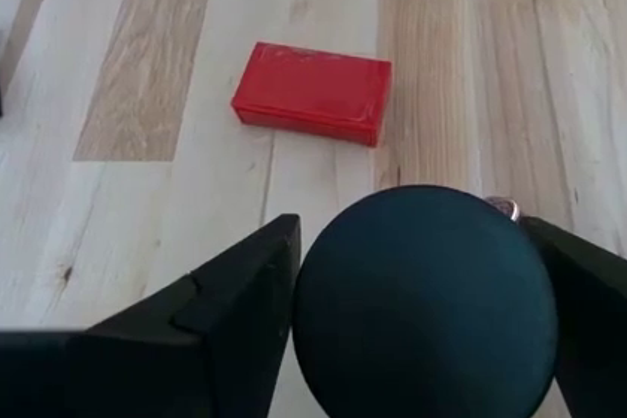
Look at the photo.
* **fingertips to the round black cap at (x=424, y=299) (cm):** 3
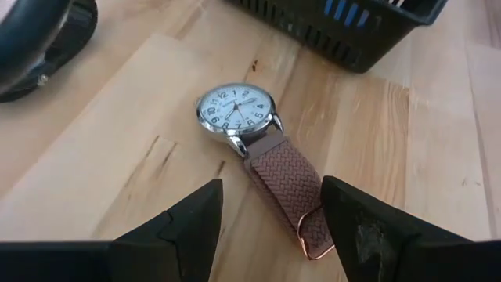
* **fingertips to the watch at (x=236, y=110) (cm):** 4
